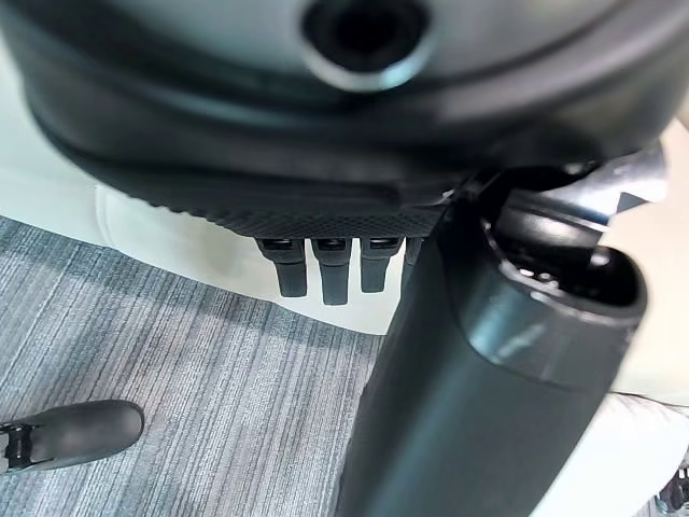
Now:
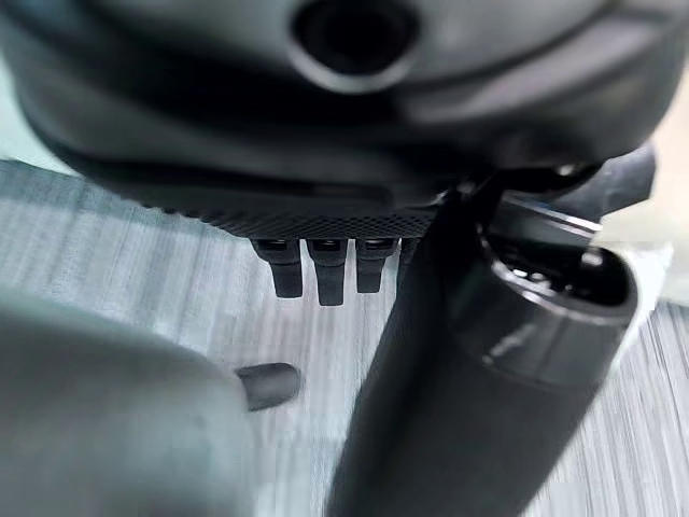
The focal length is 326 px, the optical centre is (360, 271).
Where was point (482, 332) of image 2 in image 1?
on the gripper
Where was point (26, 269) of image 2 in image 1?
out of view
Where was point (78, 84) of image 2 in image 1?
on the gripper
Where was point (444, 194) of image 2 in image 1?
on the gripper
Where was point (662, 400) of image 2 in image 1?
out of view
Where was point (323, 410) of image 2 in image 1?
out of view
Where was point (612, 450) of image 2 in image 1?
out of view
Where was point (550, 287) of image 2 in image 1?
on the gripper
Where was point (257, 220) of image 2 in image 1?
on the gripper
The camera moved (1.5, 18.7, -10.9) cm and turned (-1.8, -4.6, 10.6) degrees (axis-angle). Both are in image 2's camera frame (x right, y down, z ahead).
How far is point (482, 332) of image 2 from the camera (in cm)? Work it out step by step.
Match in image 1: it moves with the camera, so can't triangulate
Depth ≈ 6.2 cm
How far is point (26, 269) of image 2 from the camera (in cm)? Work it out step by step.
Match in image 1: out of view, so can't triangulate
Depth ≈ 49.5 cm
